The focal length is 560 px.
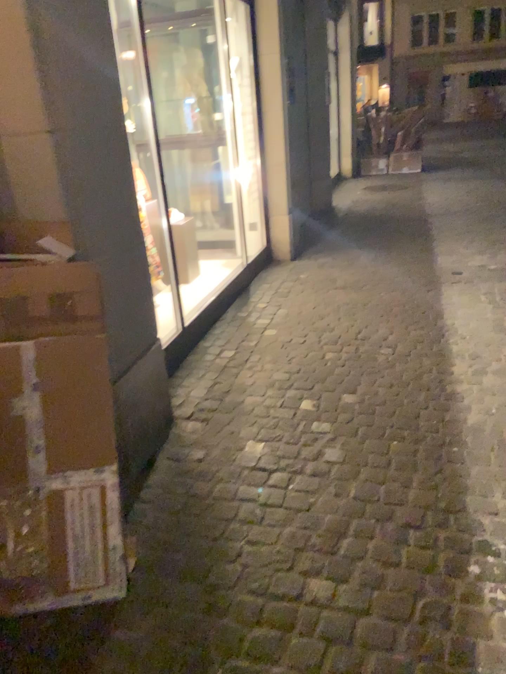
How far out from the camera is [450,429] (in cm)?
248

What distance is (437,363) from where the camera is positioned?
10.2 feet

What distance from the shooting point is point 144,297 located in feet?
7.66

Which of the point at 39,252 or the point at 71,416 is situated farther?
the point at 39,252

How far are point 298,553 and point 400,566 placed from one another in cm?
32

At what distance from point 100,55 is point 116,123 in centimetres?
23

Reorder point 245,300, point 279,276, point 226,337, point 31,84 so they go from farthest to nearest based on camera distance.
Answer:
point 279,276
point 245,300
point 226,337
point 31,84

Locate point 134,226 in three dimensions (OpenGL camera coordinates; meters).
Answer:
(-0.48, 0.42, -2.26)

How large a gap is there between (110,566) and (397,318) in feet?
8.61

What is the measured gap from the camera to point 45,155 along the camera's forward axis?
175cm

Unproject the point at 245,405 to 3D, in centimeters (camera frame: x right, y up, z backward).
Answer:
(-3, -38, -281)

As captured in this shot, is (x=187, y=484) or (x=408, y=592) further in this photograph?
(x=187, y=484)

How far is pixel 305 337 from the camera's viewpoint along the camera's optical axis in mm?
3564

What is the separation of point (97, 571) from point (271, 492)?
70 centimetres

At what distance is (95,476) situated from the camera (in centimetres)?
170

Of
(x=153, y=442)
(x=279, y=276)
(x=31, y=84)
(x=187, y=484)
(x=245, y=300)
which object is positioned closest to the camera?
(x=31, y=84)

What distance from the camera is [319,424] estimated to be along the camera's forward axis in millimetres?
2594

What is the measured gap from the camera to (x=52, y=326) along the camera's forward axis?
172cm

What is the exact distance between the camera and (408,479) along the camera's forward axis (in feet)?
7.07

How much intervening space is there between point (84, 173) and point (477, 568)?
1813mm

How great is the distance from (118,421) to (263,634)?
102cm

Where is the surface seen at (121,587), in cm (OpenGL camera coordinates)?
(-40, -80, -173)

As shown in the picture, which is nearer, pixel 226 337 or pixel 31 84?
pixel 31 84
